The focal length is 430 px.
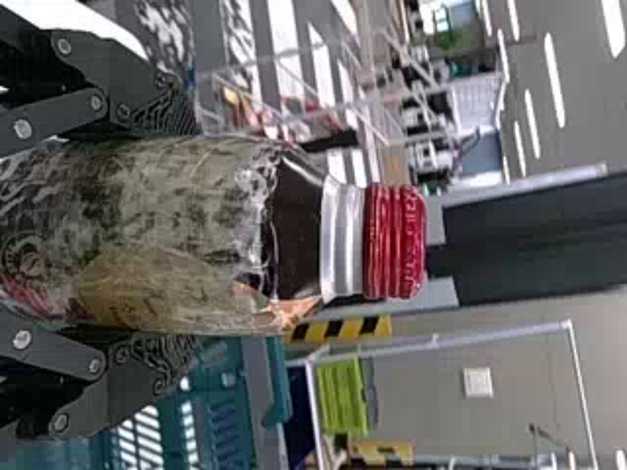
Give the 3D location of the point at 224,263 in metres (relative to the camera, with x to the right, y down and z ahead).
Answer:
(-0.024, 0.008, 0.119)

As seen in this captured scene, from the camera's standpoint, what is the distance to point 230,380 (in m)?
0.468

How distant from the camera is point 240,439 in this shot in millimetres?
451

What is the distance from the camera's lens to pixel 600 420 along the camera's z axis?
1.757 meters

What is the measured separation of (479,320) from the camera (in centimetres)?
195.2

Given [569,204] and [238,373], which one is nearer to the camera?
[238,373]

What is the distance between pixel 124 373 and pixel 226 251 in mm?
53

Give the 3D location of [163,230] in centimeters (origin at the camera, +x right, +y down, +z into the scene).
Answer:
(-4.2, -0.1, 12.4)

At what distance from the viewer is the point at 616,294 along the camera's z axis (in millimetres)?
1735

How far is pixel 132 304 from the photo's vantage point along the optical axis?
13.5cm

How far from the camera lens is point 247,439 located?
447mm

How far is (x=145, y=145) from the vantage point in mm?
143

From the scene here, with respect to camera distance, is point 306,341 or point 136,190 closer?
point 136,190

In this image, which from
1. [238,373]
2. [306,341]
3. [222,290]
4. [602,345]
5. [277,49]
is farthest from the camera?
[277,49]

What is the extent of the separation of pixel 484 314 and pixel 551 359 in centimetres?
35.0

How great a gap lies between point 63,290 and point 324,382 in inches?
74.35

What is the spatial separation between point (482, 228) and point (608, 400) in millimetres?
1174
